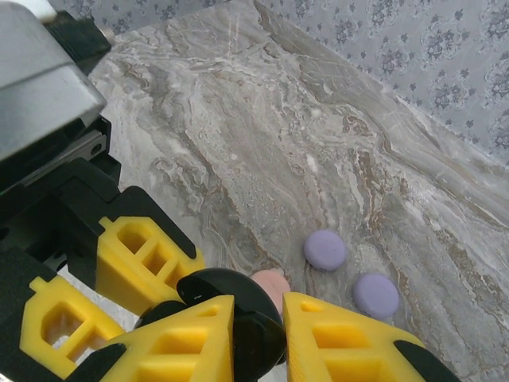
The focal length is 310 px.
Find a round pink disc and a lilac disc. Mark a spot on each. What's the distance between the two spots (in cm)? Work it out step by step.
Round pink disc: pixel (273, 282), depth ≈ 33.2 cm
Lilac disc: pixel (326, 251), depth ≈ 36.0 cm
Gap in the image plane ≈ 6.9 cm
Depth gap = 36.0 - 33.2 = 2.8 cm
Distance = √(gap in the image plane² + depth gap²) = √(6.9² + 2.8²) = 7.4 cm
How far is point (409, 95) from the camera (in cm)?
57.7
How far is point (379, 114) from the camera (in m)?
0.54
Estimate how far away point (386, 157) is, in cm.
48.0
